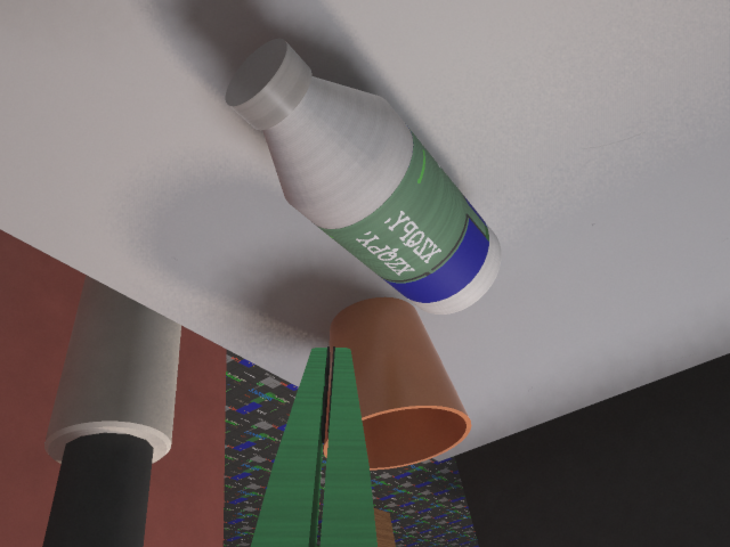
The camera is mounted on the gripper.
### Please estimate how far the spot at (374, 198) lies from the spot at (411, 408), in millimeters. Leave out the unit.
131

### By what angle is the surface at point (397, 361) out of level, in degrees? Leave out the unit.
81

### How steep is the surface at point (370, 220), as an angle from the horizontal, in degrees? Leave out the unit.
1

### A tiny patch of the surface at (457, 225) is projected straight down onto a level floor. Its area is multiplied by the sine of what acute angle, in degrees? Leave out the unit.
38

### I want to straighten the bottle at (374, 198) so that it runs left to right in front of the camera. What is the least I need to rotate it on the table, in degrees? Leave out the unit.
54

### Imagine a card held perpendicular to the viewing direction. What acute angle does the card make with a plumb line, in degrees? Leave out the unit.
40

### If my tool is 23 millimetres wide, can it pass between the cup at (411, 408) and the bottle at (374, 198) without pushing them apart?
yes

